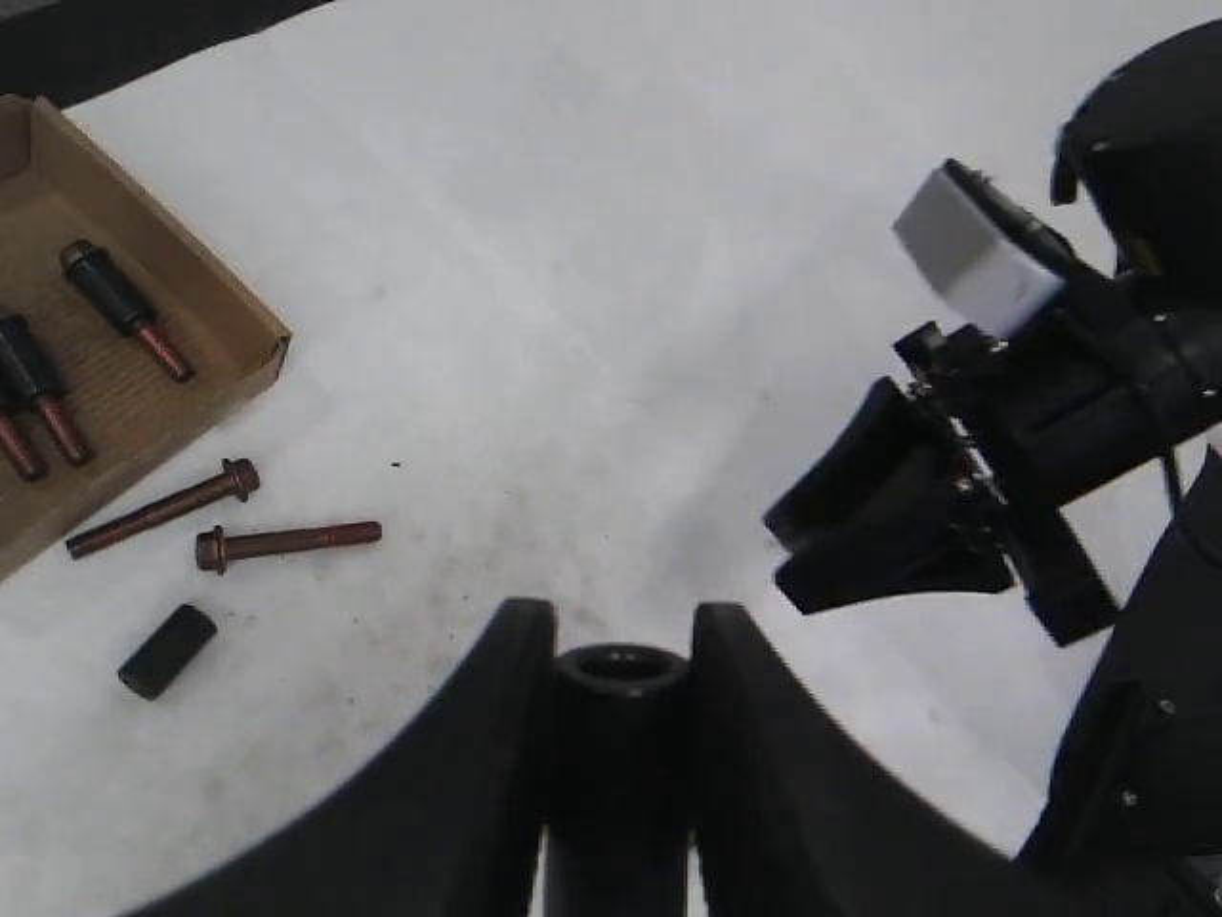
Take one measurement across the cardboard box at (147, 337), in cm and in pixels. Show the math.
Real size ~ 10.4 cm
Edges: (39, 337), (289, 337)
Size in pixels = 289 - 39 = 250 px
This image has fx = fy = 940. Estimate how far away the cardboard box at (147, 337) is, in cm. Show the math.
Depth = focal length * real size / size in pixels = 940 * 10.4 / 250 = 39.1 cm
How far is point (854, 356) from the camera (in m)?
0.589
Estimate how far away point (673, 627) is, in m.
0.460
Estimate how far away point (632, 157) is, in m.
0.587
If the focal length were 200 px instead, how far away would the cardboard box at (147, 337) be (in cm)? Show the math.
Depth = focal length * real size / size in pixels = 200 * 10.4 / 250 = 8.3 cm
